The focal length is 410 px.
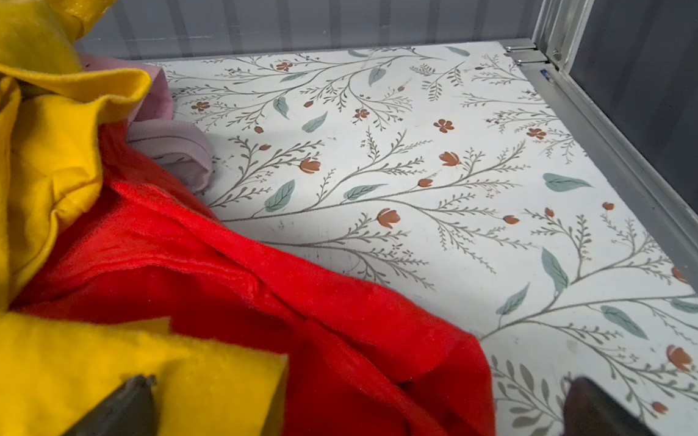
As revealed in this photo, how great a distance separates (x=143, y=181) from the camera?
187 millimetres

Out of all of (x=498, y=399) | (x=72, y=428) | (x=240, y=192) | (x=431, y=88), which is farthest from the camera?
(x=431, y=88)

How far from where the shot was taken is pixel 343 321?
0.161m

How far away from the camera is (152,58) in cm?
45.1

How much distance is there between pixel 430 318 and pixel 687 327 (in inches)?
6.02

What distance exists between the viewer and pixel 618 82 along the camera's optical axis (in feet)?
1.276

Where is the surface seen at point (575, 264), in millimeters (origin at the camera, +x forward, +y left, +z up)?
(246, -136, -25)

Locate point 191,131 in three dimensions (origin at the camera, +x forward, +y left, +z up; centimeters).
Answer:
(28.7, 11.0, 5.8)

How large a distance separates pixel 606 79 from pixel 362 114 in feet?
0.883

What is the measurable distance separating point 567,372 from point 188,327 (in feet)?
0.578

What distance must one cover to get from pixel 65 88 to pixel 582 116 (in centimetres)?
39.5

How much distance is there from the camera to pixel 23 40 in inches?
7.05

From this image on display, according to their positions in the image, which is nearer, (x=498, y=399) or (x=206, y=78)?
(x=498, y=399)

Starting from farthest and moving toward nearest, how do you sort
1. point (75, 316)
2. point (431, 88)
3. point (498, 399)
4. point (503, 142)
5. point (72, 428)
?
point (431, 88) → point (503, 142) → point (498, 399) → point (75, 316) → point (72, 428)

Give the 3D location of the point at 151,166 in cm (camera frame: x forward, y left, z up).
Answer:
(22.1, 10.5, 2.7)

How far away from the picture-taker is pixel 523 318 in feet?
0.740

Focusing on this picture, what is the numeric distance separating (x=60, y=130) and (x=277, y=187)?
5.69 inches

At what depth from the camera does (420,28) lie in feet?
1.489

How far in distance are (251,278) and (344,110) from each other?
8.87 inches

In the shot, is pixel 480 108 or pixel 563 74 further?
pixel 563 74

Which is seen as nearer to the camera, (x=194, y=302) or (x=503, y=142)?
(x=194, y=302)

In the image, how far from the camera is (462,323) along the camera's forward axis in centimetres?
22.5

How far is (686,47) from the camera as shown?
308mm
